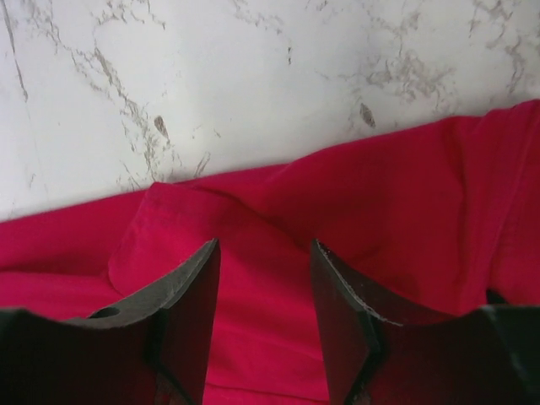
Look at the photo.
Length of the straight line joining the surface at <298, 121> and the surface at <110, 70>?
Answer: 13.5 centimeters.
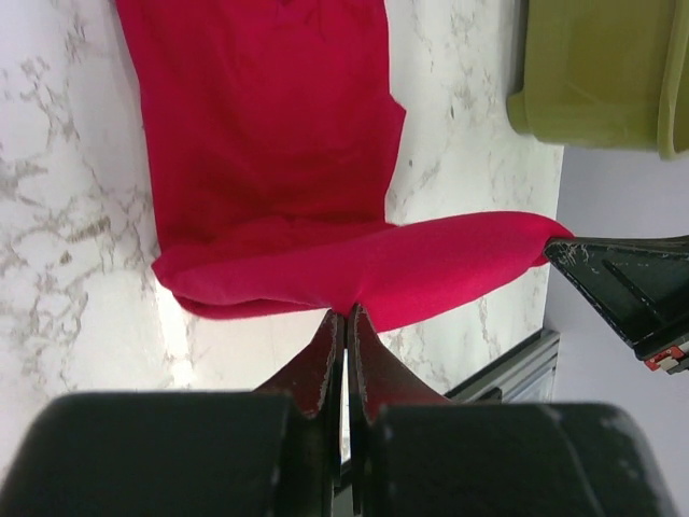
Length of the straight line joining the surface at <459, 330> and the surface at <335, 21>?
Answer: 39.3 centimeters.
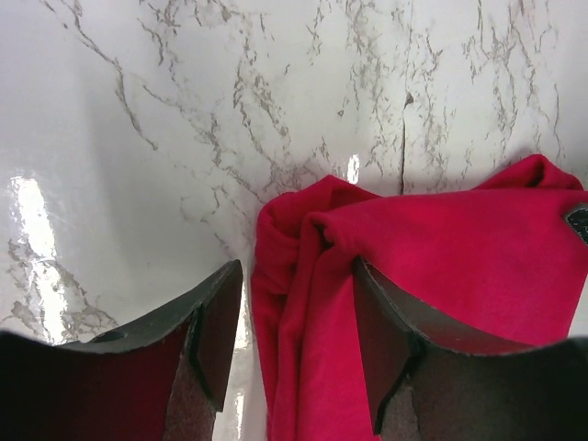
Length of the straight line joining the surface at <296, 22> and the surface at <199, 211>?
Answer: 8.0 centimeters.
